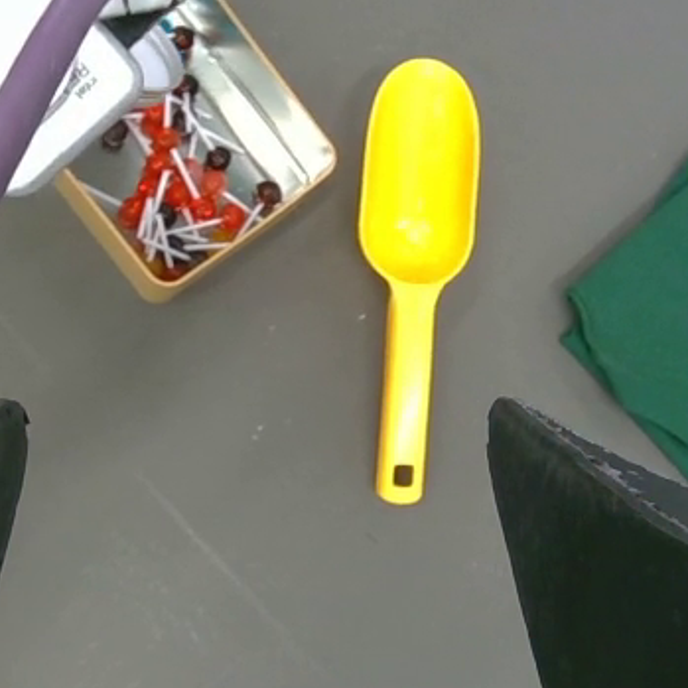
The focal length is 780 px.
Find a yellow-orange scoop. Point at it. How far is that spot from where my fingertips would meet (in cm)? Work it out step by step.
Where the fingertips would meet: pixel (256, 419), depth ≈ 14.9 cm
Yellow-orange scoop: pixel (418, 200), depth ≈ 40.2 cm
Ahead = object depth − fingertip depth = 40.2 − 14.9 = 25.3 cm
Right of the fingertips ≈ 7.8 cm
Down from the fingertips ≈ -7.9 cm
Distance = √(ahead² + right² + down²) = √(25.3² + 7.8² + (-7.9)²) = 27.6 cm
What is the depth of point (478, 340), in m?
0.443
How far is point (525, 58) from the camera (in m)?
0.483
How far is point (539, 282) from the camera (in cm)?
45.9
